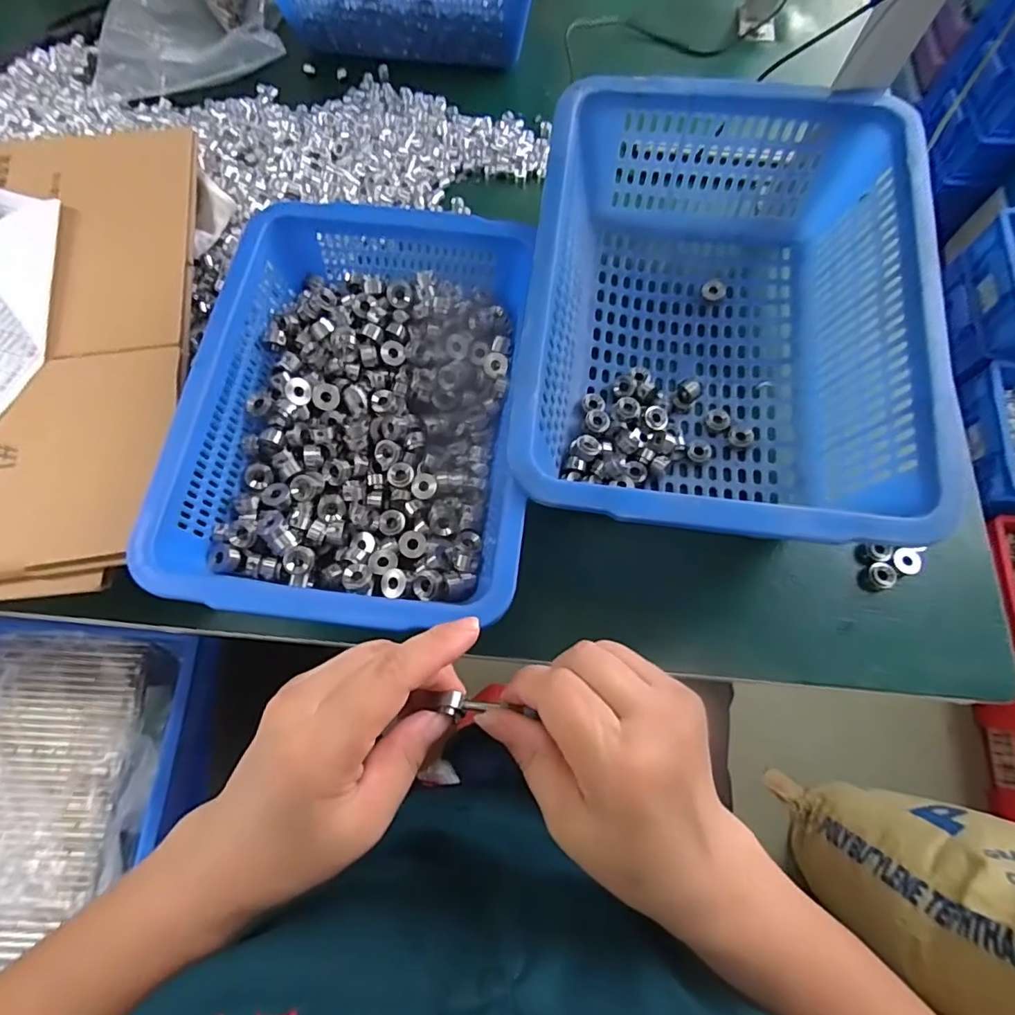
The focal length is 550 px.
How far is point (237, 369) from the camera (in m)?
0.368
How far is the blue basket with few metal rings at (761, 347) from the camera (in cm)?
42.3
